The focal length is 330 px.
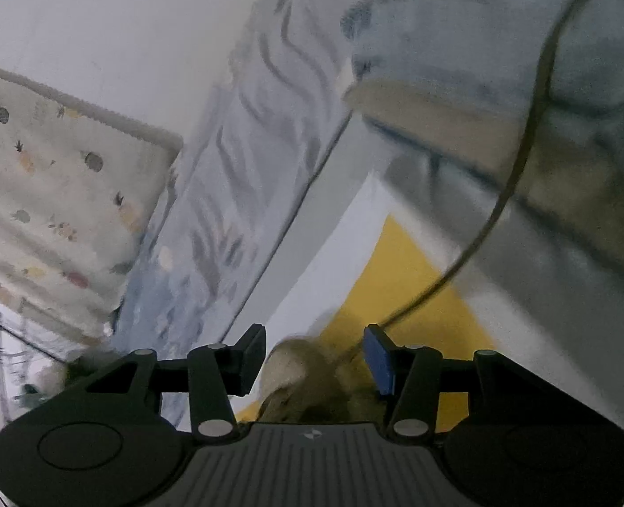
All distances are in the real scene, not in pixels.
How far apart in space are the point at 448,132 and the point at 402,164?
111 millimetres

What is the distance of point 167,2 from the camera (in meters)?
0.903

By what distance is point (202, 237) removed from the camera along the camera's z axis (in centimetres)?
78.9

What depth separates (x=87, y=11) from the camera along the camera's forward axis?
0.826 m

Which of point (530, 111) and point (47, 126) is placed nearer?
point (530, 111)

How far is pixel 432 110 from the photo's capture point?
0.216m

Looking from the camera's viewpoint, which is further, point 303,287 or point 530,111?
point 303,287

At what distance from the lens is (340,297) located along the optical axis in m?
0.297

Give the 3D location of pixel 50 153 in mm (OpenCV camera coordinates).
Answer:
(-1079, -412, 1014)

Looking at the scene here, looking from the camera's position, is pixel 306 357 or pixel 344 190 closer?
pixel 306 357

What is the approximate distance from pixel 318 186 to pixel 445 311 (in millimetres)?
373

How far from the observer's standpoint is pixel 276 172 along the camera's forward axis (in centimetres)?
68.0

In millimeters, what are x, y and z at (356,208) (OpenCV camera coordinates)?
(42, -44, 318)

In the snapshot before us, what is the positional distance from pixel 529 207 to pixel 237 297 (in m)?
0.530

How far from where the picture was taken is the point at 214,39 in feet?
3.295

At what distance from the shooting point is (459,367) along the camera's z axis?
0.083m

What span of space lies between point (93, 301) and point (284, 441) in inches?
63.78

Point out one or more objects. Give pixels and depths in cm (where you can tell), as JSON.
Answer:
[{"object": "brown lace", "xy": [512, 183]}, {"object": "shoe", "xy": [307, 387], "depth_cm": 21.0}]
